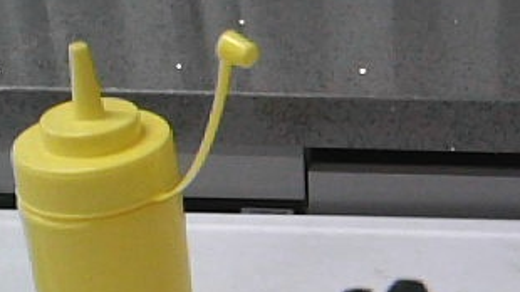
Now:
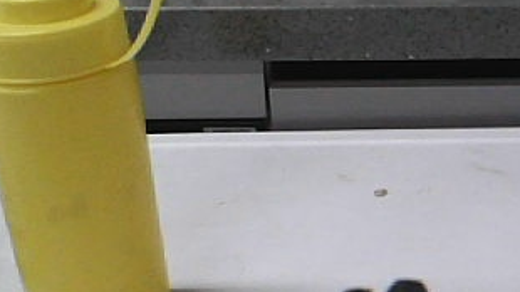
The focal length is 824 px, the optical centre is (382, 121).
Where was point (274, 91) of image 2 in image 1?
[313, 174]
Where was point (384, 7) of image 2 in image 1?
[427, 99]
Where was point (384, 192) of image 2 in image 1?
out of view
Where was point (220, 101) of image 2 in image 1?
[259, 182]
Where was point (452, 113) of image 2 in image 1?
[491, 202]
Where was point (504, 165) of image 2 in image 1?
out of view
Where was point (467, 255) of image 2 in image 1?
out of view
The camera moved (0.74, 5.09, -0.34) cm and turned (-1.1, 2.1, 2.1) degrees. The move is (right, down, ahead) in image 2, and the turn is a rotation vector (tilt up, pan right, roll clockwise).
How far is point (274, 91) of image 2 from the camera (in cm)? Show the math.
Match in image 1: (313, 174)
Lens distortion: small
Without the rotation = (313, 174) rotated by (1.1, -2.1, -2.1) degrees = (284, 161)
Disparity in y = 161 − 91 = 70 px
Pixels from centre = 161 − 121 = 40 px
Depth = (focal length × move down − pixels from centre × move ahead) ÷ disparity = (824 × 5.09 − 40 × (-0.34)) ÷ 70 = (4194.16 − (-13.6)) ÷ 70 = 4207.76 ÷ 70 = 60.1 cm
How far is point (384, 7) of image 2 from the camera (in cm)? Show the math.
Match in image 1: (427, 99)
Lens distortion: small
Without the rotation = (427, 99) rotated by (1.1, -2.1, -2.1) degrees = (396, 82)
Disparity in y = 82 − 7 = 75 px
Pixels from centre = 82 − 121 = -39 px
Depth = (focal length × move down − pixels from centre × move ahead) ÷ disparity = (824 × 5.09 − (-39) × (-0.34)) ÷ 75 = (4194.16 − 13.26) ÷ 75 = 4180.9 ÷ 75 = 55.7 cm
